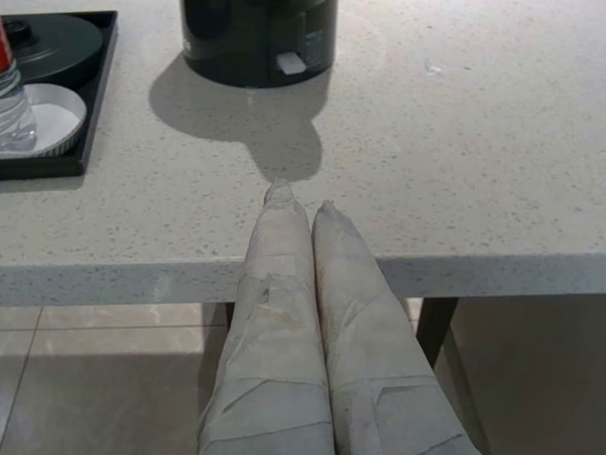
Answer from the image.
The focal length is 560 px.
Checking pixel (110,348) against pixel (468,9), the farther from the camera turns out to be pixel (110,348).
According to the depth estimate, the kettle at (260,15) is 15.5 inches from the camera.
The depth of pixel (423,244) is 11.8 inches.
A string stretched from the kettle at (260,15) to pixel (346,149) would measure 4.6 inches.
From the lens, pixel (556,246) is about 12.0 inches away.
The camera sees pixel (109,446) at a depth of 42.9 inches.
